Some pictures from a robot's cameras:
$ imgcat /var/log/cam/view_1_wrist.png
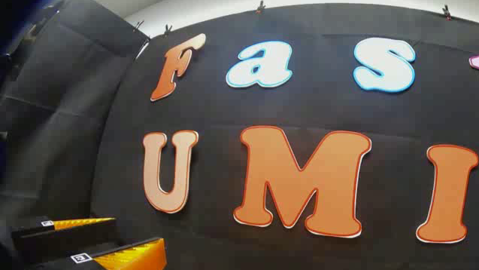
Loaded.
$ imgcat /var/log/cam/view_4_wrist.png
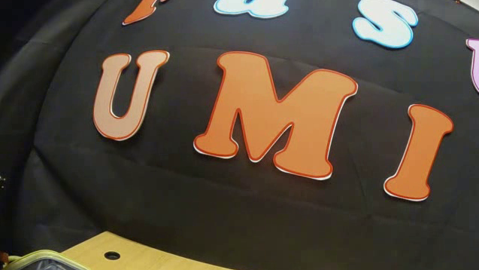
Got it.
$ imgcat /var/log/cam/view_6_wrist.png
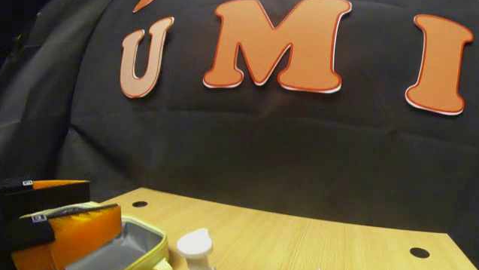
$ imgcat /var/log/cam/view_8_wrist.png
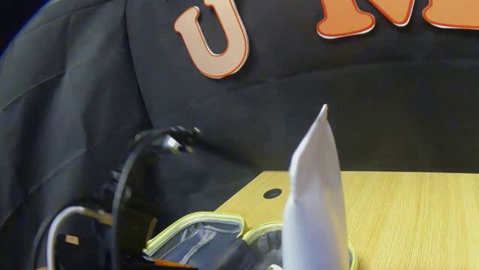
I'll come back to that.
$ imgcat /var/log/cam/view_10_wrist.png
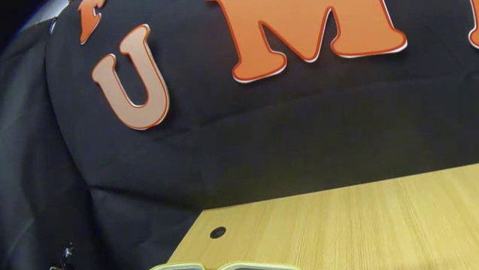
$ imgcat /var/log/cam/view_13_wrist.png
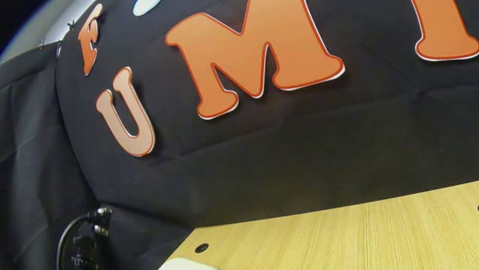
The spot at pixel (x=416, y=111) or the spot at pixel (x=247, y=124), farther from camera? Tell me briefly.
The spot at pixel (x=247, y=124) lies farther out.
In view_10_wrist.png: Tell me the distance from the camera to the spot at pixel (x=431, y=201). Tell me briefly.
That's 40.0 cm.
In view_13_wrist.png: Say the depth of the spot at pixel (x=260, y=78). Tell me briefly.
51.8 cm, roughly.
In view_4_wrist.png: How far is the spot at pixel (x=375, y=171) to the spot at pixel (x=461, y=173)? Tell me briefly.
It comes to 30.4 cm.
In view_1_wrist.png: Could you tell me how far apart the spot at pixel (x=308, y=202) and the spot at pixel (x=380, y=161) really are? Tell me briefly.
Approximately 22.4 cm.
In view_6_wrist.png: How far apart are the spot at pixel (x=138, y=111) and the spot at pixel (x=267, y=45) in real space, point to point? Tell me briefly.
About 47.6 cm, straight-line.
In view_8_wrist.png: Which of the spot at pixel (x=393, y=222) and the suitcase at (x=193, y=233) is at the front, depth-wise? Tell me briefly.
Going with the spot at pixel (x=393, y=222).
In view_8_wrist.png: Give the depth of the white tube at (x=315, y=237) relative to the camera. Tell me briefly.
8.0 cm or so.
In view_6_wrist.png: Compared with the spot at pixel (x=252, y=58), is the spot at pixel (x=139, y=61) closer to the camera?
nope
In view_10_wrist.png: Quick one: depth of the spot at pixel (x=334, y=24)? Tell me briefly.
That's 40.3 cm.
